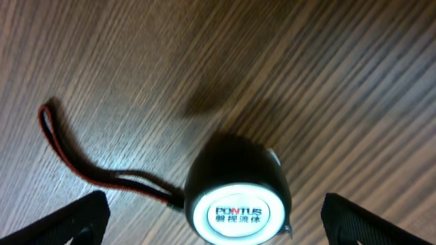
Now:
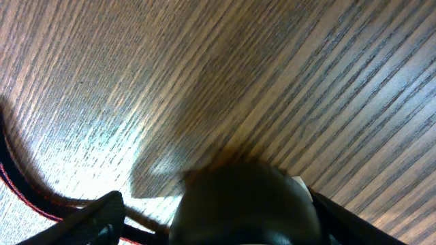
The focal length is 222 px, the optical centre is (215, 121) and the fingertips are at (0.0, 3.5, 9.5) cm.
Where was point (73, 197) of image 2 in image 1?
[110, 169]
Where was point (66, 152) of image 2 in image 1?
[103, 139]
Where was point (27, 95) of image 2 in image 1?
[75, 99]
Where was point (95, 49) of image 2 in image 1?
[125, 65]
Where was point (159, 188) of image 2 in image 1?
[173, 162]
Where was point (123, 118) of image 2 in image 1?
[146, 113]
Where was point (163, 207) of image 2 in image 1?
[176, 176]
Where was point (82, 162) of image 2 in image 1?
[115, 146]
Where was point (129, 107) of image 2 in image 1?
[150, 105]
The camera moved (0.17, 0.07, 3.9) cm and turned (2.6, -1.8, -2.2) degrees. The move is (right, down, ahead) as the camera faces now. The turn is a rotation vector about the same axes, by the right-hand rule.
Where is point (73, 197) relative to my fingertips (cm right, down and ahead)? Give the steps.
Match in image 1: (110, 169)
Lens distortion: small
Corrected for the turn = (110, 169) rotated by (-2.6, 1.8, 2.2) degrees = (115, 175)
Shift in x = 115 - 73 = 42 px
Pixels from centre = 115 - 215 = -100 px
Depth = (focal length * move right - pixels from centre * move ahead) / shift = (222 * 0.17 - (-100) * 3.9) / 42 = (37.74 - (-390)) / 42 = 427.74 / 42 = 10.2 cm
Right of the camera = (x - centre x) * depth / focal length = (73 - 215) * 10.2 / 222 = -6.5 cm
Down from the camera = (y - centre y) * depth / focal length = (197 - 121) * 10.2 / 222 = 3.5 cm
Offset = (right, down, depth) - fingertips = (-6.5, 3.5, 10.2) - (0.0, 3.5, 9.5) = (-6.5, 0.0, 0.7) cm
Between the fingers? no
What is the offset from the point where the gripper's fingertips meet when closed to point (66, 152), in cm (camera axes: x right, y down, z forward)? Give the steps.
Match in image 1: (103, 139)
Lens distortion: small
Corrected for the turn = (103, 139) rotated by (-2.6, 1.8, 2.2) degrees = (110, 145)
Shift in x = 110 - 66 = 44 px
Pixels from centre = 110 - 215 = -105 px
Depth = (focal length * move right - pixels from centre * move ahead) / shift = (222 * 0.17 - (-105) * 3.9) / 44 = (37.74 - (-409.5)) / 44 = 447.24 / 44 = 10.2 cm
Right of the camera ≈ -7.0 cm
Down from the camera ≈ 1.4 cm
Offset = (right, down, depth) - fingertips = (-7.0, 1.4, 10.2) - (0.0, 3.5, 9.5) = (-7.0, -2.1, 0.7) cm
Between the fingers? no
